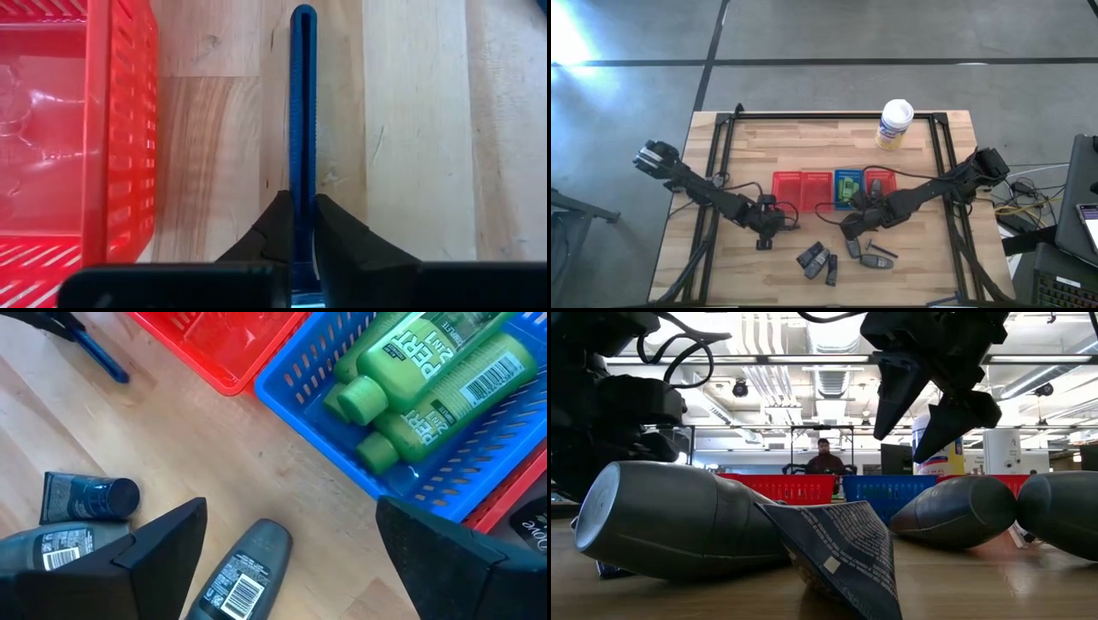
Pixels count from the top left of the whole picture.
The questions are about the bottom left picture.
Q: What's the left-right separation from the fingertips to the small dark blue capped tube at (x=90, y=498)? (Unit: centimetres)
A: Roughly 14.3 cm left.
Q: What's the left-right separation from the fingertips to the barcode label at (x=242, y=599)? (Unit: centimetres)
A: Roughly 2.8 cm left.
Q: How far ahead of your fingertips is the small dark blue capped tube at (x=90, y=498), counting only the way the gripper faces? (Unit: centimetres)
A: Roughly 8.3 cm ahead of the tips.
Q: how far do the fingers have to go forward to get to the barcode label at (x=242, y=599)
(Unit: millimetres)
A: Approximately 26 mm.
